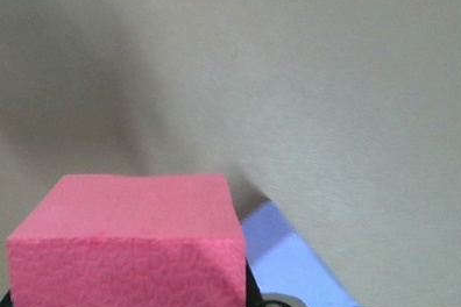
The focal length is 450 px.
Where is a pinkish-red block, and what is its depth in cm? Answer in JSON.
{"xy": [127, 264], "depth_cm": 11.6}
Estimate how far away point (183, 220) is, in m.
0.127
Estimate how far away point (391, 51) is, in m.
0.273
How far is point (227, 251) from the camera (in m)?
0.115
